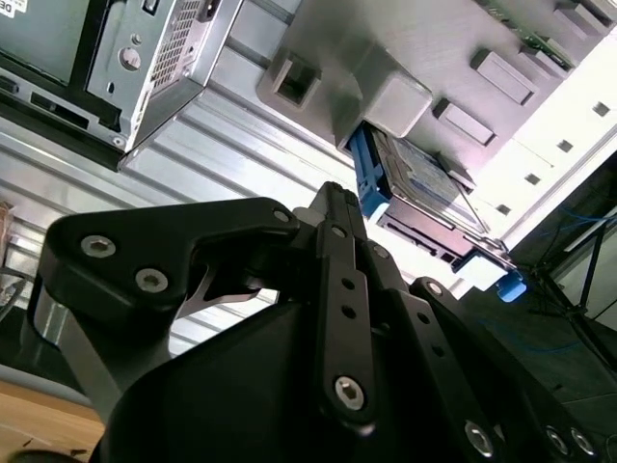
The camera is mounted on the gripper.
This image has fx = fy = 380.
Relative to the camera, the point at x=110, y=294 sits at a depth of 6.8 centimetres.
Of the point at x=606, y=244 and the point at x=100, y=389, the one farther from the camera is the point at x=606, y=244.
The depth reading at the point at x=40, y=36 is 17.1 centimetres.
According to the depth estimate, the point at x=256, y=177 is 38.2 centimetres from the camera.
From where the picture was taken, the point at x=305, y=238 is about 11.9 centimetres away.
